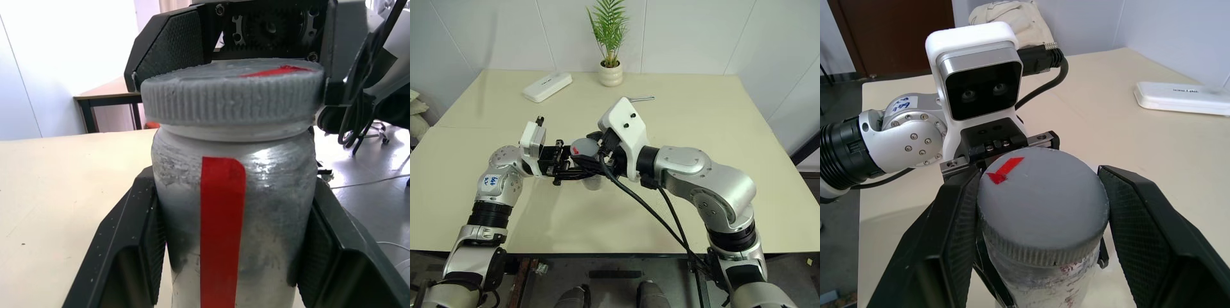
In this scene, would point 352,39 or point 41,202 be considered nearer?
point 352,39

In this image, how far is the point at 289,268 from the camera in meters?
0.07

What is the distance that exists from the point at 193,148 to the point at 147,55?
0.04 m

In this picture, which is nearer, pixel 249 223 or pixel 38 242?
pixel 249 223

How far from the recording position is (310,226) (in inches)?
2.67

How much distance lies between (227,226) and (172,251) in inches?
0.92

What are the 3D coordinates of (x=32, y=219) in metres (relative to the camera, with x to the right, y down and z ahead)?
(-0.254, 0.096, 0.360)

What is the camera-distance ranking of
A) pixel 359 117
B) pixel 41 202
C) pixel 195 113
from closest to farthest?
pixel 195 113 → pixel 359 117 → pixel 41 202

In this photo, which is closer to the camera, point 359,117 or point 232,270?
point 232,270

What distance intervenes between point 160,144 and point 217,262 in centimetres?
3.4

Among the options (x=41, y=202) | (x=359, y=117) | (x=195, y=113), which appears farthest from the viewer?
(x=41, y=202)

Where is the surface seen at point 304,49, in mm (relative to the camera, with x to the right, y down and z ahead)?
(47, -51, 125)

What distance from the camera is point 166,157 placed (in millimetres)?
65

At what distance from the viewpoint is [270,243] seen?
0.207ft

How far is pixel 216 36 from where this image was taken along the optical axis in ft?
0.41

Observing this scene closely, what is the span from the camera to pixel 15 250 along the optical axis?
0.991 ft

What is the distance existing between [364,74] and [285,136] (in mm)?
30

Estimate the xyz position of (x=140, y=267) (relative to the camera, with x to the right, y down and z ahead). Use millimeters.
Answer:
(-17, 28, 62)

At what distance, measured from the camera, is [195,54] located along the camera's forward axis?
0.393ft

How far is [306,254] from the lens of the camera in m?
0.07

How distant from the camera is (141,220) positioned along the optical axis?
0.06 meters

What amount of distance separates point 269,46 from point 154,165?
0.306 ft
